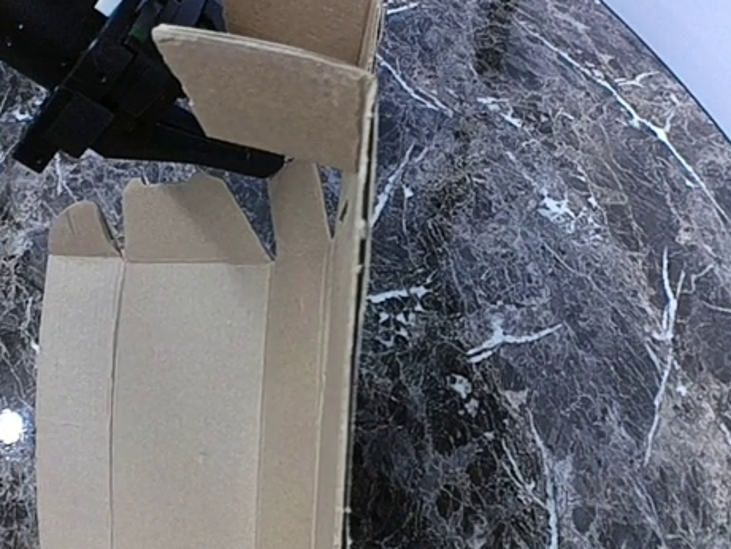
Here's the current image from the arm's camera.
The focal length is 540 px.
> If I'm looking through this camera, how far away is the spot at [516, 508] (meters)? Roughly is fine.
0.28
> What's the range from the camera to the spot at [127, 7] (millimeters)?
144
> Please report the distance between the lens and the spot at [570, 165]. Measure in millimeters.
411
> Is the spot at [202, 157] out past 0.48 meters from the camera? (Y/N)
N
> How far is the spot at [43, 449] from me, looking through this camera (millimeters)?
260
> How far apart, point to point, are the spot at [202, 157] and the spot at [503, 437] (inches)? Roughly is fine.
9
